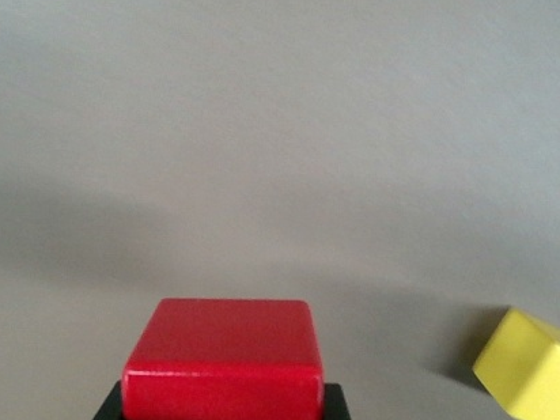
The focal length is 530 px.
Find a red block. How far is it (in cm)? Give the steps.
Position in the image: (222, 373)
Opposite edges: (125, 416), (321, 416)
Size in pixels = 321 − 125 = 196 px
Actual size ≈ 4.9 cm
Depth = focal length × actual size ÷ size in pixels = 530 × 4.9 ÷ 196 = 13.2 cm
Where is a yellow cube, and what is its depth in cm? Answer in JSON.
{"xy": [543, 375], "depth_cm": 28.8}
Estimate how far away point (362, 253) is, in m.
0.318
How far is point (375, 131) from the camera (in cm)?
29.9
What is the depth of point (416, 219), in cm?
31.3
